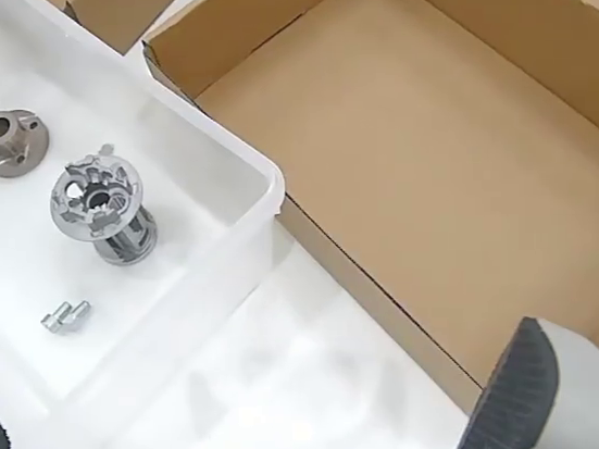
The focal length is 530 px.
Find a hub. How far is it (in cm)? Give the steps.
Pixel: (9, 145)
Endpoints: (13, 110), (13, 177)
Span in pixels = 177 - 110 = 67 px
True span: about 4.9 cm
Depth = focal length * true span / span in pixels = 530 * 4.9 / 67 = 38.8 cm
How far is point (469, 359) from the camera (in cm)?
31.7
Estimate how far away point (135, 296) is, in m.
0.362
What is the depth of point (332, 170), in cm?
37.3
